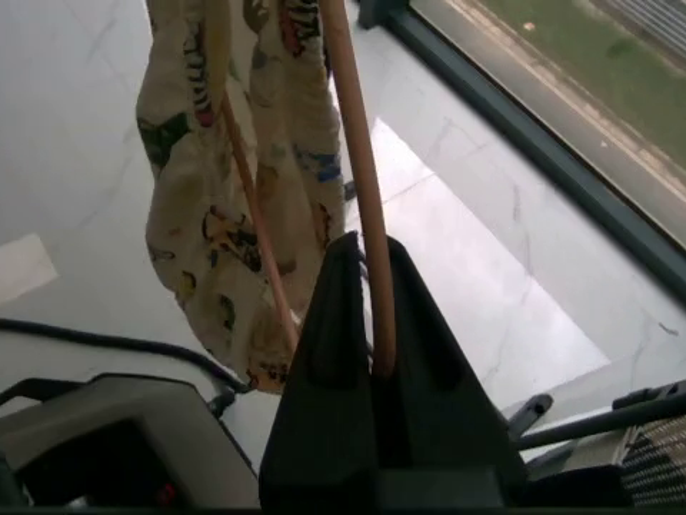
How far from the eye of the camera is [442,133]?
1.398 meters

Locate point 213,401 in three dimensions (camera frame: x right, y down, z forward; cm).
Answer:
(-27.1, 30.2, 95.7)

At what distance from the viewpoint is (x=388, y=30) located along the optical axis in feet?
5.119

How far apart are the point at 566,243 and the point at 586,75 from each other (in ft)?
1.484

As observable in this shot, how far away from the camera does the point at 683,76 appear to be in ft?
3.553

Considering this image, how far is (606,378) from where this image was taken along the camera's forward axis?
3.710ft

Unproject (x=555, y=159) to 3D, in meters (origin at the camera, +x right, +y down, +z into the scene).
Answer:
(0.612, -0.282, 1.348)

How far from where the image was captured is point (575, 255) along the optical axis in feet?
4.161

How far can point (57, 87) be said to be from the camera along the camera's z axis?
1.247 meters

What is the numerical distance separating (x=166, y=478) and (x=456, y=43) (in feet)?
4.763

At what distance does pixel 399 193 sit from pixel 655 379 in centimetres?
78.1

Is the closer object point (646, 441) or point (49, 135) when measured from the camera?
point (646, 441)

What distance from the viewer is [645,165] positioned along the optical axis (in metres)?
1.244

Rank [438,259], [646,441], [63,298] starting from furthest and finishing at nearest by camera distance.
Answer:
[438,259] > [63,298] > [646,441]

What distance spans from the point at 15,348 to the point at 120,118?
0.670 meters

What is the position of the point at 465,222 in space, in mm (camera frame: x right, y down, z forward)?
(334, -96, 1276)

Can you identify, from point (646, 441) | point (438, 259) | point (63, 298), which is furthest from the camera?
point (438, 259)

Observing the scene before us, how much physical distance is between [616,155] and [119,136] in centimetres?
136.5

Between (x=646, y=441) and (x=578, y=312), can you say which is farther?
(x=578, y=312)

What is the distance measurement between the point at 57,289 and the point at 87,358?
181mm

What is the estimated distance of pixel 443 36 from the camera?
4.947 feet

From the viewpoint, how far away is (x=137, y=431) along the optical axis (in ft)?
2.288
